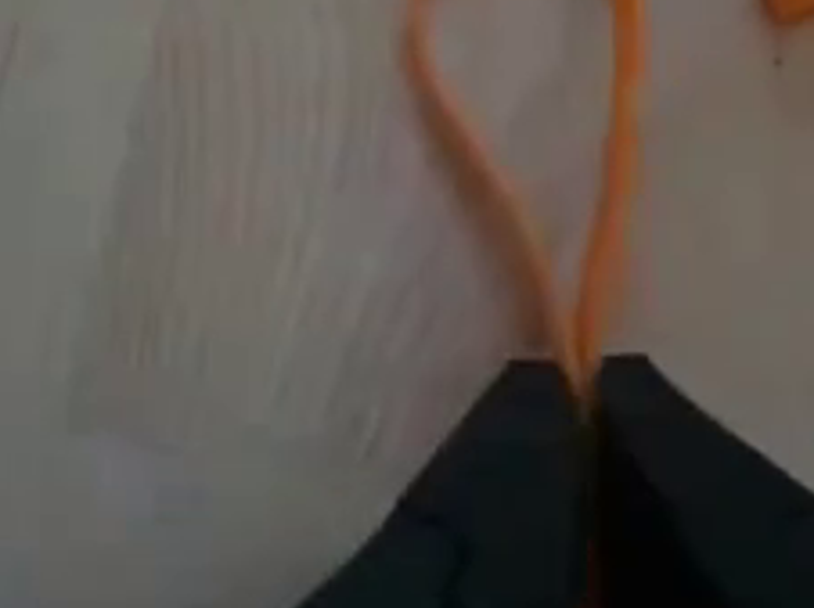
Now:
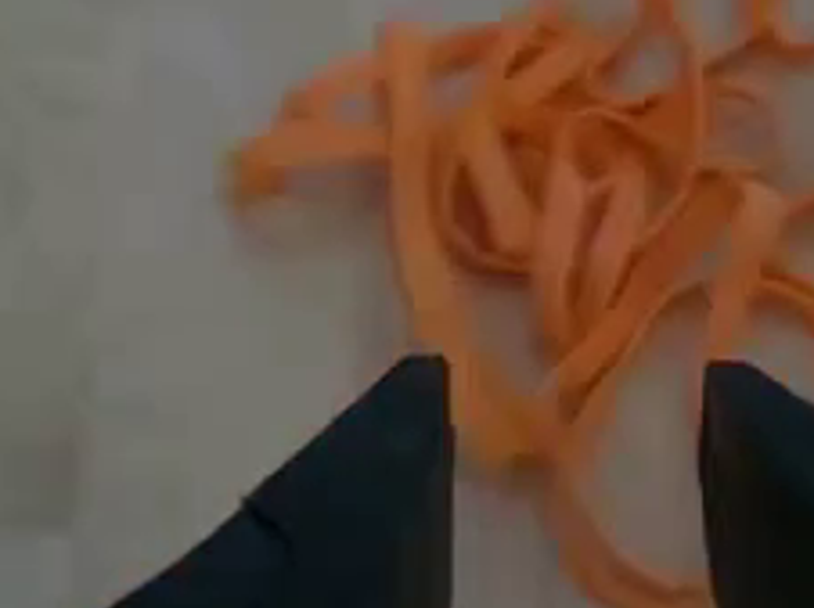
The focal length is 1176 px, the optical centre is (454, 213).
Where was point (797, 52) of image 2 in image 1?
out of view
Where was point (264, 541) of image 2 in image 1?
on the gripper
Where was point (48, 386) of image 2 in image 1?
[477, 252]
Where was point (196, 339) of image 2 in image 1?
[706, 215]
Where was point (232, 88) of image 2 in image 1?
out of view
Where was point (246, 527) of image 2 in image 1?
on the gripper
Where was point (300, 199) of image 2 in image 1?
out of view
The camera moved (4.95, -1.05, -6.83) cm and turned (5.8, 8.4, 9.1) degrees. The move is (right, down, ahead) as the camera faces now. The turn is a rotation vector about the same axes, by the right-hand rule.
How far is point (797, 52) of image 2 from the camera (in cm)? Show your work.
In image 1: out of view, so can't triangulate
Depth by eye ≈ 23.6 cm
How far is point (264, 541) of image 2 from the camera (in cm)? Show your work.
In image 1: it moves with the camera, so can't triangulate
Depth by eye ≈ 7.0 cm
